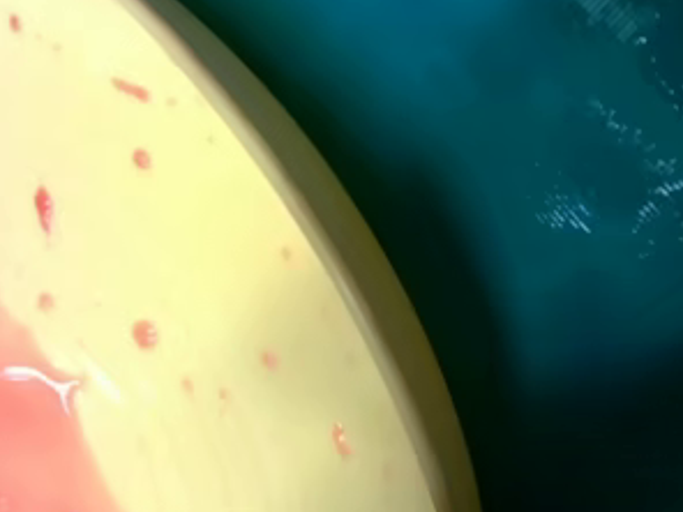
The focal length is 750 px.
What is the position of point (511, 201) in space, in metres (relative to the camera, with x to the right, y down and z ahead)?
(0.019, -0.006, 0.081)

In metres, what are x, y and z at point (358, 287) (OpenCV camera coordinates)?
(0.002, 0.004, 0.091)

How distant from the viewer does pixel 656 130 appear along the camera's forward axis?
0.071 meters

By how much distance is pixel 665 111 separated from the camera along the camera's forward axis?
70mm

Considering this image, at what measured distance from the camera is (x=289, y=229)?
9.7cm

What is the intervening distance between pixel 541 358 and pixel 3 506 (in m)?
0.107

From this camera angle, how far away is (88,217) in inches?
4.52

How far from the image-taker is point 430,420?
0.293 ft

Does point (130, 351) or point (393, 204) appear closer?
point (393, 204)

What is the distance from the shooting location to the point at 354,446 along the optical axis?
100 mm

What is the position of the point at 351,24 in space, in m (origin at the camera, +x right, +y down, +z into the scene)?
(0.002, -0.025, 0.085)

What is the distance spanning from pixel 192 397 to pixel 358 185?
0.142 ft

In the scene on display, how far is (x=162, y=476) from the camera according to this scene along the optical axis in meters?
0.120

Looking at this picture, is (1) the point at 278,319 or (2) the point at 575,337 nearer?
(2) the point at 575,337

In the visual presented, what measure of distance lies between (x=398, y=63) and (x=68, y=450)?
0.087 m

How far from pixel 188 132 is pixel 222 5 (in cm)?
1.7

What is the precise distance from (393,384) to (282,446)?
0.023 m

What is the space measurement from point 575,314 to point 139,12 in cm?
6.4

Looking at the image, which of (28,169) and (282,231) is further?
(28,169)

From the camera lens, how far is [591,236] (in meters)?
0.077

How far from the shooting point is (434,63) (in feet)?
0.267
